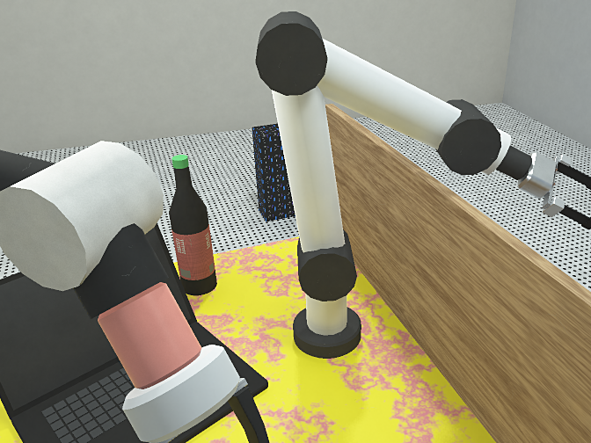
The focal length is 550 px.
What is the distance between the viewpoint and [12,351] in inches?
36.17

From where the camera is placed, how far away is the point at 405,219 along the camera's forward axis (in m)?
0.97

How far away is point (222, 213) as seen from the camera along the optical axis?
9.435 ft

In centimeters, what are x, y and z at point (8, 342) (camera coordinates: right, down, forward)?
(-46.2, 19.5, 91.7)

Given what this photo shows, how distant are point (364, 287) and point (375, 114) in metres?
0.46

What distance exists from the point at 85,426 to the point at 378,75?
70.5 cm

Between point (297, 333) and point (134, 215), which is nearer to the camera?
point (134, 215)

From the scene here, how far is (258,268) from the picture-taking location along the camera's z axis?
1.27 meters

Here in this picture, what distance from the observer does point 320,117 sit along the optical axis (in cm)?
82.2

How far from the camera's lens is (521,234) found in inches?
100.61

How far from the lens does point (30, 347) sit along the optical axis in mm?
933

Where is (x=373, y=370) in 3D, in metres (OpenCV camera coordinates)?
(0.138, 0.263, 0.970)

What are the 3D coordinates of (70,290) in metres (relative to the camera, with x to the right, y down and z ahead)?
(-0.387, 0.119, 0.978)

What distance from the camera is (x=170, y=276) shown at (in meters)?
1.08

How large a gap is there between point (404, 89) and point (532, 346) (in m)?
0.41

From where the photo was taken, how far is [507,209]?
2.77m

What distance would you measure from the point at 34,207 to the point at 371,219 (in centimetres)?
83.4

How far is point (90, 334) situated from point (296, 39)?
24.40 inches

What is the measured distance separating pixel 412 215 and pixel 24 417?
2.340 feet
